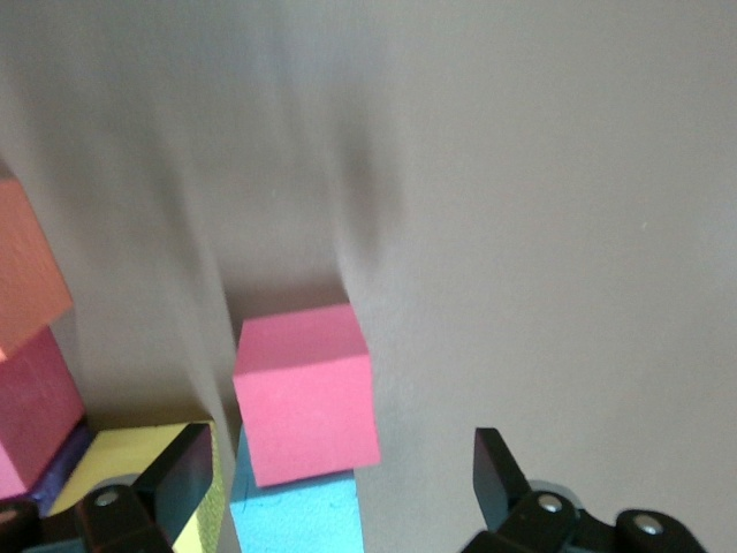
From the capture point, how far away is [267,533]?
189mm

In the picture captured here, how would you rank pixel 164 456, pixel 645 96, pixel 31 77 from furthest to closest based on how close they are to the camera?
pixel 645 96 → pixel 31 77 → pixel 164 456

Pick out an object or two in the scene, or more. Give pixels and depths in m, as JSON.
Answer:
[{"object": "magenta block", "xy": [304, 391], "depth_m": 0.183}]

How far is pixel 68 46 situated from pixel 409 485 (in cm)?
29.8

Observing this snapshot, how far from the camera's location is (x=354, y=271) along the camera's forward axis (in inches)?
9.42

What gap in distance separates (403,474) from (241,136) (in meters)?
0.224

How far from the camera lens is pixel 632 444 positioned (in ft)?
1.032

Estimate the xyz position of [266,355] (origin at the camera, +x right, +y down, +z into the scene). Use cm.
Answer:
(-4.5, 3.2, 19.2)

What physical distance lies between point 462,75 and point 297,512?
215 mm

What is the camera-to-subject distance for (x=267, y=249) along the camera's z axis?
0.748 feet

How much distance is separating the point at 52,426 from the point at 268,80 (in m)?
0.191

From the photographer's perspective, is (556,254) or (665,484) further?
(665,484)

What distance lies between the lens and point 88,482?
20.5 cm

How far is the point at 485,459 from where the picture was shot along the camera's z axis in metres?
0.137

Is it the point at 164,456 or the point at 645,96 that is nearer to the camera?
the point at 164,456

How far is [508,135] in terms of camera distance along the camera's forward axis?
231 millimetres

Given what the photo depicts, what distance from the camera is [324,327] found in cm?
21.6

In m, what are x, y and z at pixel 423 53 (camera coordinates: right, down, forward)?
(0.024, -0.109, 0.212)
